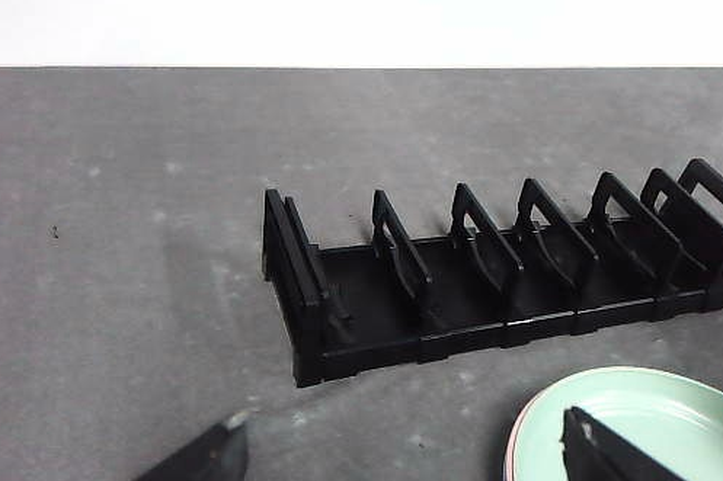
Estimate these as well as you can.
**To push the rack @ <512, 273> aside, should the gripper travel along the left or right part of the frame?**
right

**Would the part of the rack @ <512, 273> survive a crop that discards the left half of the image?**
yes

